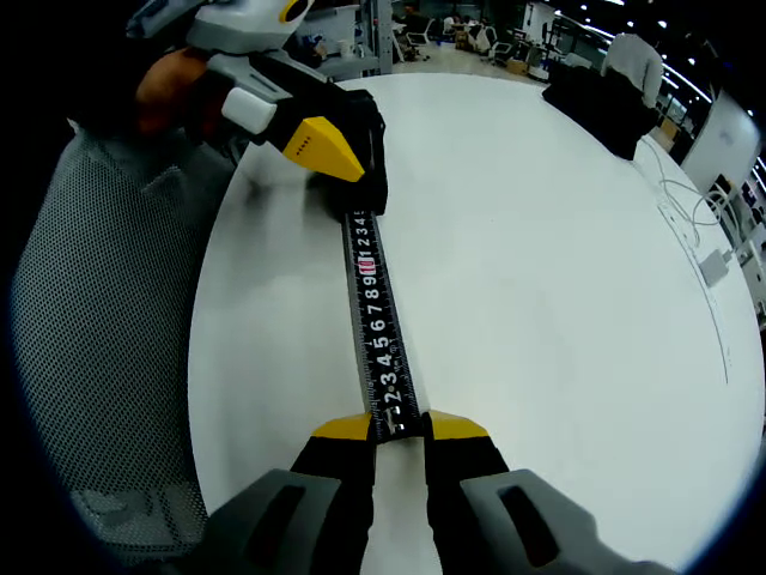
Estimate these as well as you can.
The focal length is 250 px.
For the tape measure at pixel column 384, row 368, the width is 24 mm.
